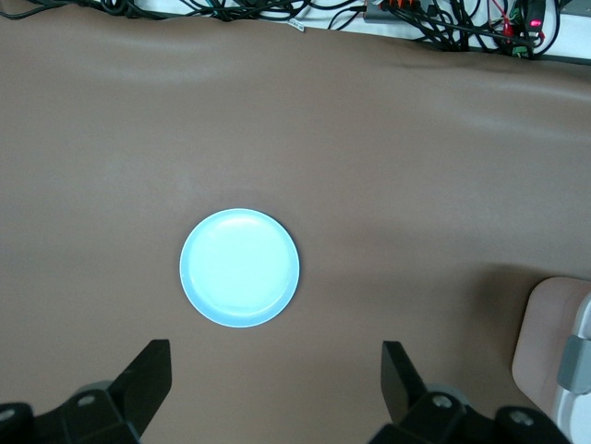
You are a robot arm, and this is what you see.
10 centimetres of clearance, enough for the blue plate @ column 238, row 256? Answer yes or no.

no

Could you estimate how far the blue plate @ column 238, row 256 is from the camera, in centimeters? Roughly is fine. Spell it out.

fifty-seven centimetres

